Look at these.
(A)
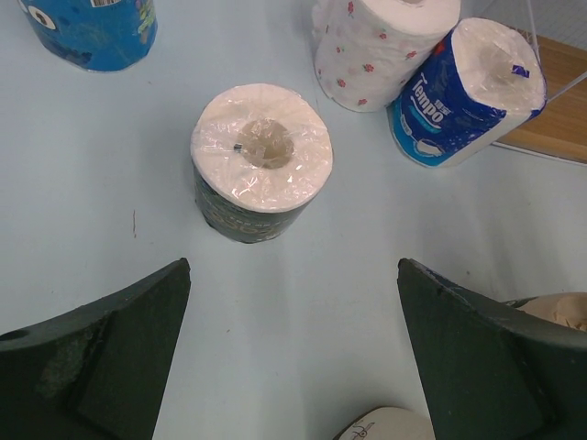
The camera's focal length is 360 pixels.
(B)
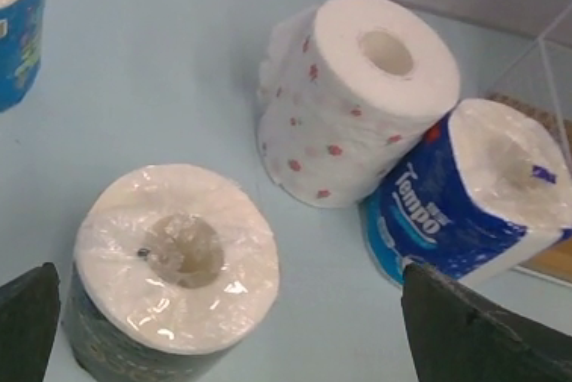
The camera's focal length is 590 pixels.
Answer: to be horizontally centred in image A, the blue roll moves right.
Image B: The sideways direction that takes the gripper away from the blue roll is left.
